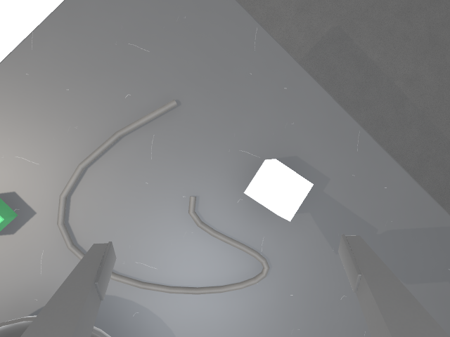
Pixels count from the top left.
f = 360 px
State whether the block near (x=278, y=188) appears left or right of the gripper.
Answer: right
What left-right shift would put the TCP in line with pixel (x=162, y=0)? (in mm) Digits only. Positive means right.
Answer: -57
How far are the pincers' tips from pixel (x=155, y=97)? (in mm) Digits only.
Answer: 233
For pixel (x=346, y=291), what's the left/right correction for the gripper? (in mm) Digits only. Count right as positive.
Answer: 130
